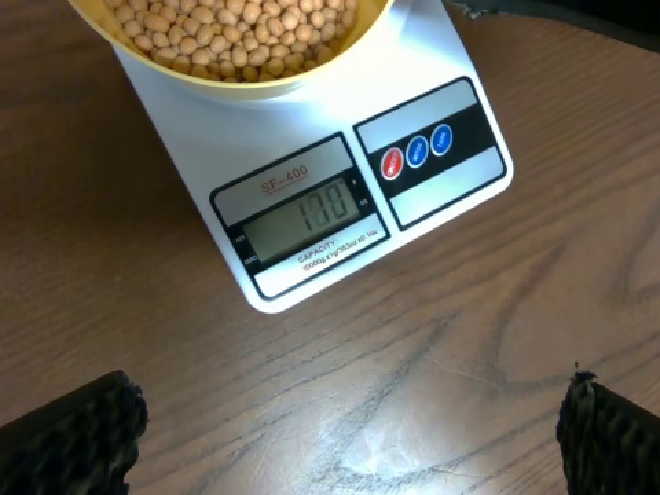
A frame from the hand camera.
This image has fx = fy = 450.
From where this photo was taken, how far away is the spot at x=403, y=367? Roughly 228 millimeters.
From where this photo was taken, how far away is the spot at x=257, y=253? Roughly 202 millimeters.
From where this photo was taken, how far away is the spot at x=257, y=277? Roughly 202 millimeters.
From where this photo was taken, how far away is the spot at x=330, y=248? Roughly 209 millimeters.
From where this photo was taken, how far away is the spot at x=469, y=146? Roughly 221 millimeters.
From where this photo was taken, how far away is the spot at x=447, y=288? Roughly 234 millimeters.
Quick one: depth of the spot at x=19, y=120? Roughly 208 millimeters.
